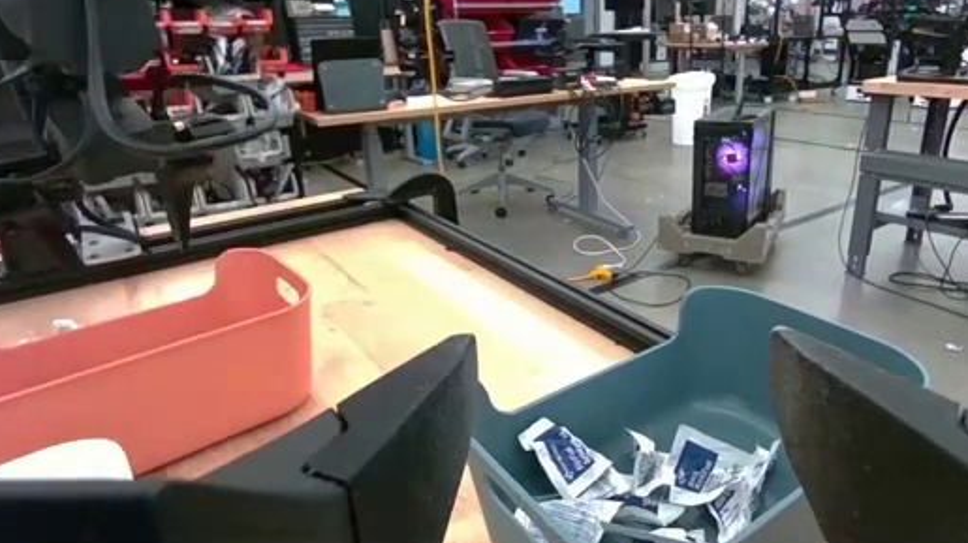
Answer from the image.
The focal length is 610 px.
camera image wise should i go up or down to be aiming at the teal tray at 653,472
Down
Camera view: the teal tray at 653,472 left or right of the gripper?
Right
how far ahead of the gripper tips is the teal tray at 653,472 along its axis
(in mm) Don't use digits.
One hundred fifty-three millimetres
